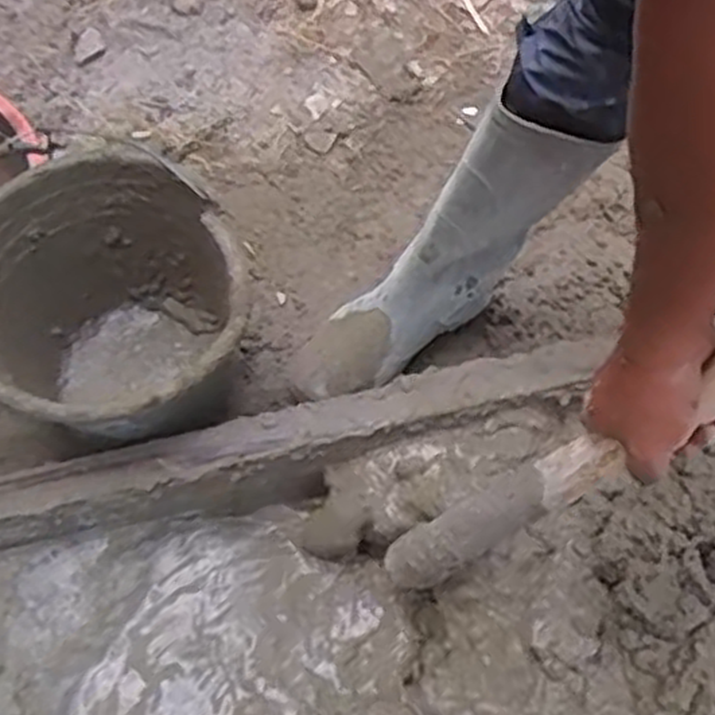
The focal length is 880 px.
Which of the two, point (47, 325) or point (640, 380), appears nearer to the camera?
point (640, 380)

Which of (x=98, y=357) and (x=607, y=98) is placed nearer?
(x=607, y=98)

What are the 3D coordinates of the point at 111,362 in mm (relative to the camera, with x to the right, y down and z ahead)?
(-278, 6, 1002)

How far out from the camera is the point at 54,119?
4.030 feet

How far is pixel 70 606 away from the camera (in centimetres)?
83.1

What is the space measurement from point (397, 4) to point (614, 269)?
0.556 meters

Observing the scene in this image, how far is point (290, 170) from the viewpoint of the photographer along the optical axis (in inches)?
46.40

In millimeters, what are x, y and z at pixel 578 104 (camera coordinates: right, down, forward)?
(184, -211, 725)

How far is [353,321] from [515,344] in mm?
194

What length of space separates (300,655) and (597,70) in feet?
1.922

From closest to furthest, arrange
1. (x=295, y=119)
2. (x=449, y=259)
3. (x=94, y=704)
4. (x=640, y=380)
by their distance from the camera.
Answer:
(x=640, y=380) → (x=94, y=704) → (x=449, y=259) → (x=295, y=119)

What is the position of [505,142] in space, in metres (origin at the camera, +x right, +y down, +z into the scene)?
(0.130, -0.189, 0.765)

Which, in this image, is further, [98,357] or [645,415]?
[98,357]

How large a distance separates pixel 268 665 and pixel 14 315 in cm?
44.6

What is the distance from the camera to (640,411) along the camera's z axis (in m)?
0.541

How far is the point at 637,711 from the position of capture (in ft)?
2.347

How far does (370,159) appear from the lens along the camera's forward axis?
46.70 inches

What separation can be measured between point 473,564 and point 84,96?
0.874 meters

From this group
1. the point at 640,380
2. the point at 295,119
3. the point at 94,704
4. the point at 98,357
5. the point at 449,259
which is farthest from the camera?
the point at 295,119

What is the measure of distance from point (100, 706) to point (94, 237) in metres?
0.472

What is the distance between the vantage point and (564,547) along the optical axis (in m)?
0.784

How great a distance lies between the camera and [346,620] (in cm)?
85.7

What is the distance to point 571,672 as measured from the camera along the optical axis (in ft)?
2.433
